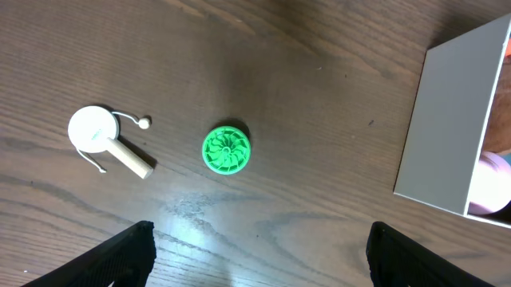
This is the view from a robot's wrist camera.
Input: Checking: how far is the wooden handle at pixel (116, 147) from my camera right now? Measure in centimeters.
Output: 27.6
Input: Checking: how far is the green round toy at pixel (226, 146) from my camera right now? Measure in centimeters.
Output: 27.6
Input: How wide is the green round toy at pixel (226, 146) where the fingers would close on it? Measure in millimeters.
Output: 51
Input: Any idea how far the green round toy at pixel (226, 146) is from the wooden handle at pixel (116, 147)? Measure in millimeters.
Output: 118
